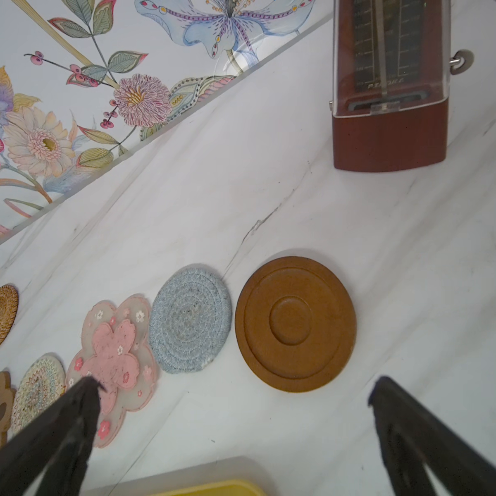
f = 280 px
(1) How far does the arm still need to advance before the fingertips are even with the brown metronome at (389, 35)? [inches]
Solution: 5.9 inches
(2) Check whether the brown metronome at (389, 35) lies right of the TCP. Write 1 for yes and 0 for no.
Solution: 1
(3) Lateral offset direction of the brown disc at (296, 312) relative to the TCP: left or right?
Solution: right
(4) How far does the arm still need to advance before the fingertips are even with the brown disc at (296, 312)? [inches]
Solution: 5.2 inches
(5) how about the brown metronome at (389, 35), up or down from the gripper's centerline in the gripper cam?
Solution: up
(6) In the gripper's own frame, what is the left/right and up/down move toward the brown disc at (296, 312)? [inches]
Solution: right: 2.4 inches and down: 3.3 inches
